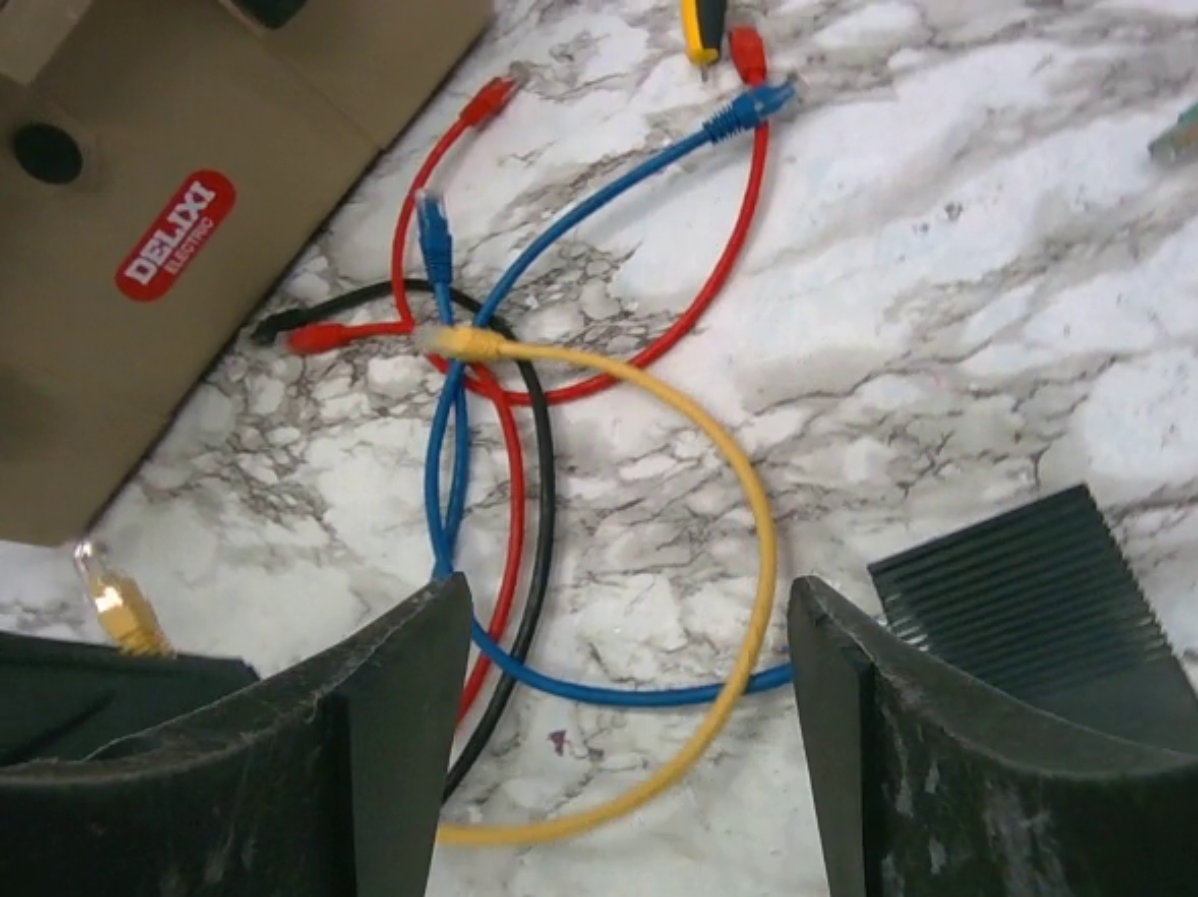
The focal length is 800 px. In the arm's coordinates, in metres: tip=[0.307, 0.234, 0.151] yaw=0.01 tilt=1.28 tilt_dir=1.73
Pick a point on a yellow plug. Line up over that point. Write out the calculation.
Yellow plug: at (125, 611)
Going straight down, the gripper lands at: (825, 689)
Gap right in the image ≈ -0.161 m
Gap up in the image ≈ 0.016 m
Image right, in the arm's axes = (cos(yaw), sin(yaw)) = (cos(0.01), sin(0.01)) = (1.000, 0.010)
Image up, in the arm's axes = (-sin(yaw), cos(yaw)) = (-0.010, 1.000)
Move = gap right × image right + gap up × image up = -0.161 × (1.000, 0.010) + 0.016 × (-0.010, 1.000) = (-0.161, 0.014) m
New position = tip + move = (0.307, 0.234) + (-0.161, 0.014) = (0.146, 0.248) m
Distance to move = √((-0.161)² + 0.014²) = 0.162 m
Lined up already (within 0.02 m)? 0.162 ≥ 0.02, so no
